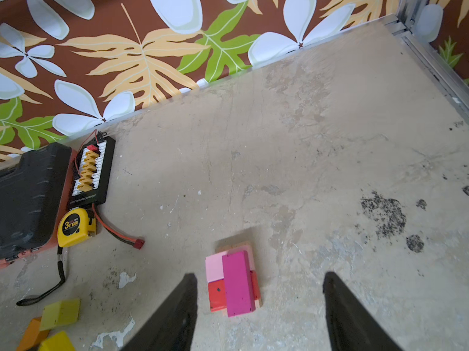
- To set a cup down right next to the yellow cube seen at (60, 314), which side of the image should it go on, right or left? Format: JSON
- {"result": "left"}
- Wiping the photo from its right edge toward its left edge, which gets reached sooner, the magenta brick seen at (238, 283) or the yellow cube seen at (60, 314)? Format: JSON
- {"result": "the magenta brick"}
